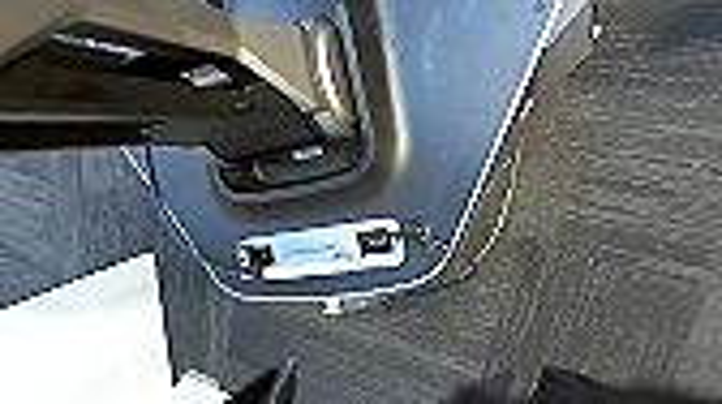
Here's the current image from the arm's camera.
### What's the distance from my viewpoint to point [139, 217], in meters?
0.956 meters

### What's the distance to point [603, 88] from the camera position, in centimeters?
55.8 centimeters

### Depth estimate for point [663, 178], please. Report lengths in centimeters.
54.5 centimeters

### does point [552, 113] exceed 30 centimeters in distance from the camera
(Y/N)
Y

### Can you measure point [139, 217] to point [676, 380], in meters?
1.143 meters

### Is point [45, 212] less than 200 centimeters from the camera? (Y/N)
Y

